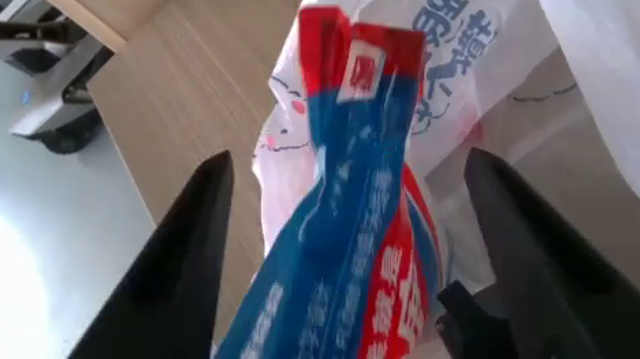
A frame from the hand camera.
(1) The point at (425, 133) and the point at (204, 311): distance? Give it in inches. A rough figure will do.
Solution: 9 inches
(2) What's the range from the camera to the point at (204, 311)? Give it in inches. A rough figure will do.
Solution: 4 inches.
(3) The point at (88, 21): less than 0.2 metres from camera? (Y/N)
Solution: N
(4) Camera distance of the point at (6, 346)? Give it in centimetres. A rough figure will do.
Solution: That's 144 centimetres.
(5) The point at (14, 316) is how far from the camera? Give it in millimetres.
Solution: It's roughly 1474 millimetres from the lens.
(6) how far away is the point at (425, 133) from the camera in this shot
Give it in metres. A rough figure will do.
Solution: Its depth is about 0.28 metres.
